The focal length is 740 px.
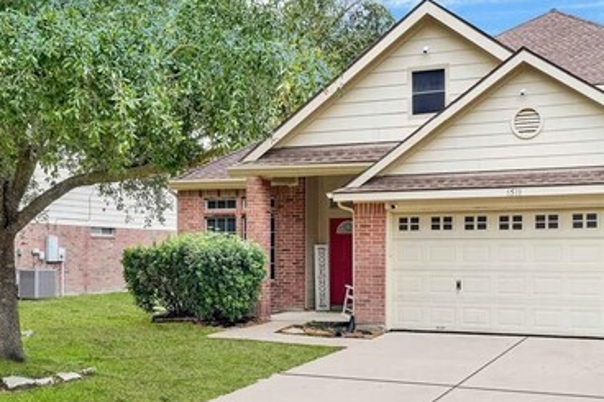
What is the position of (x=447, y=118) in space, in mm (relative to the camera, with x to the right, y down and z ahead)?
(2544, -1429, 12899)

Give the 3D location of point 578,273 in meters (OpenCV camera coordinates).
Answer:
(4.62, 1.20, 12.05)

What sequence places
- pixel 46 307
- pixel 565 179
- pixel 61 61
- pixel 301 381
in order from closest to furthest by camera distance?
pixel 61 61 → pixel 301 381 → pixel 565 179 → pixel 46 307

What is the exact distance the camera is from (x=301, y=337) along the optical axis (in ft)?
41.8

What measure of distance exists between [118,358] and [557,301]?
7131 mm

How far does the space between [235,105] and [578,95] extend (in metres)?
6.19

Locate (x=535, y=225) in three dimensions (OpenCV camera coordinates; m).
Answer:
(4.00, 0.42, 12.44)

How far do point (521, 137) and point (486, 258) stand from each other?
7.14 ft

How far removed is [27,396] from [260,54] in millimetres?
4741

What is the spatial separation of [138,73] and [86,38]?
0.76 metres

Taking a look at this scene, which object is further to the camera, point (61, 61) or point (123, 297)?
point (123, 297)

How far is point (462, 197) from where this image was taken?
487 inches

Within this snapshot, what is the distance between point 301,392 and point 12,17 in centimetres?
493

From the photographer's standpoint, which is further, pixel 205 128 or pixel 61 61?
pixel 205 128

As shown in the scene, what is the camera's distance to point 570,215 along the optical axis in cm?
1218

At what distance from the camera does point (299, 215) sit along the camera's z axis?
16.5 meters

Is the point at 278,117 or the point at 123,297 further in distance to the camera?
the point at 123,297

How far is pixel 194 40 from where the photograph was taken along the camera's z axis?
874 centimetres

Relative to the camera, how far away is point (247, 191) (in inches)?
627

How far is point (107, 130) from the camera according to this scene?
306 inches

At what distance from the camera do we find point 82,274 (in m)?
24.3

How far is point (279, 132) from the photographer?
50.6 ft

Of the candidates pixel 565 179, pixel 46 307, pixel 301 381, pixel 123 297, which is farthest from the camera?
pixel 123 297
